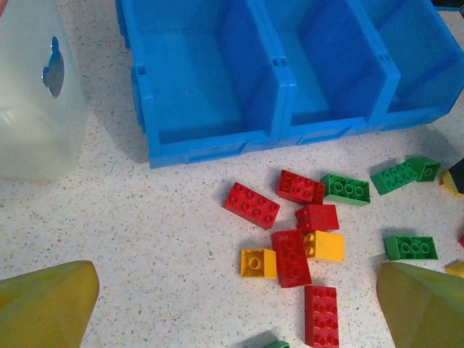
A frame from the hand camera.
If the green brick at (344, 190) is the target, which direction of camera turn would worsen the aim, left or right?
left

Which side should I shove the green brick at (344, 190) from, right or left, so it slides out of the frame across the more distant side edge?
right

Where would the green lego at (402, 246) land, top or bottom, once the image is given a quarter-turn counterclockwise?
top

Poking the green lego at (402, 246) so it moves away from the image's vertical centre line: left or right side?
left

